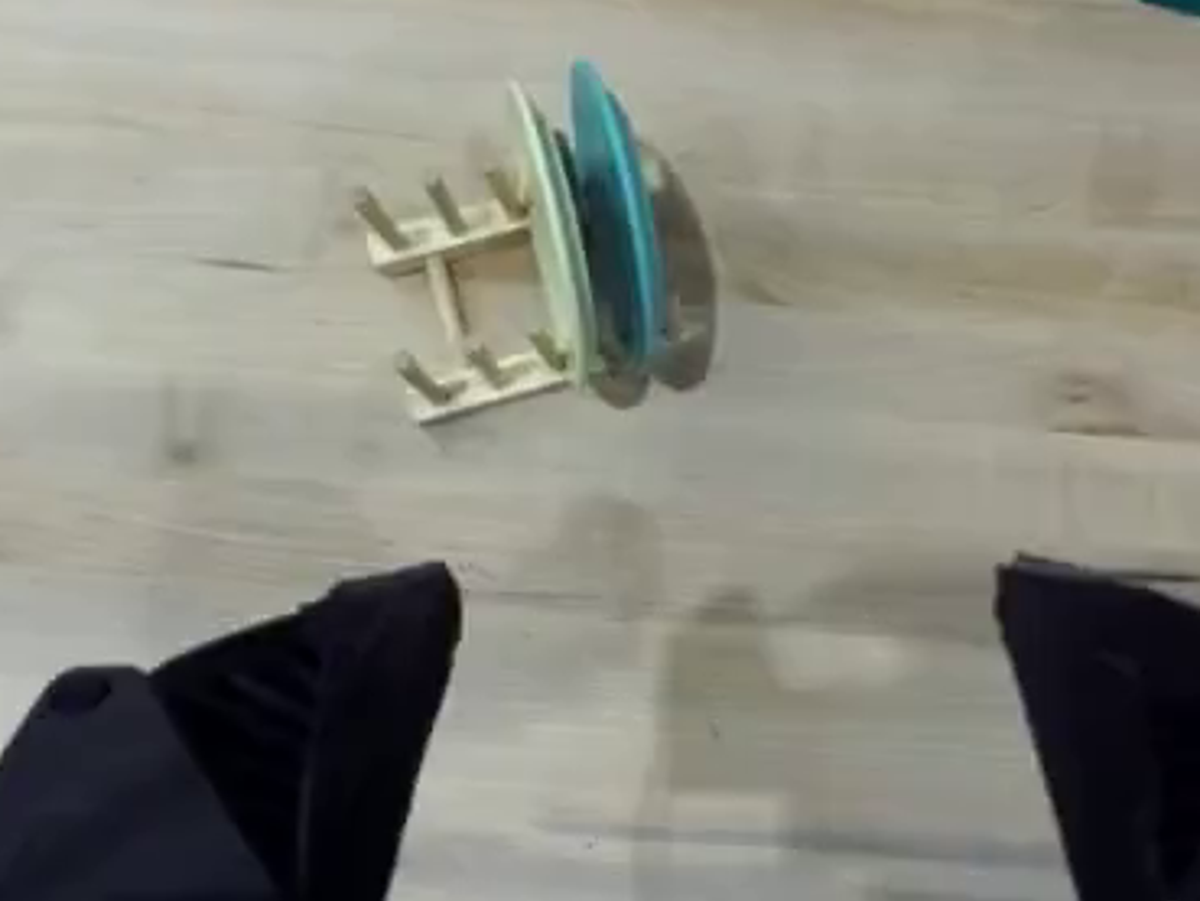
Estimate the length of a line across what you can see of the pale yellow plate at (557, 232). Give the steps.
Actual span ≈ 9.9 cm
Edge pixels: (529, 99), (586, 383)
Span in the image = √((586 - 529)² + (383 - 99)²) = 290 px
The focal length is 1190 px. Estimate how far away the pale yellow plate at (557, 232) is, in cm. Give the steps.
Depth = focal length · actual span / span in the image = 1190 · 9.9 / 290 = 40.6 cm
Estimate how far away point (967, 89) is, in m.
0.518
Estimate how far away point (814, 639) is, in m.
0.491
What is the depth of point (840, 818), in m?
0.483
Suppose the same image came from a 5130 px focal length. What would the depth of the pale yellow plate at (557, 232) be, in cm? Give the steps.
Depth = focal length · actual span / span in the image = 5130 · 9.9 / 290 = 175.1 cm
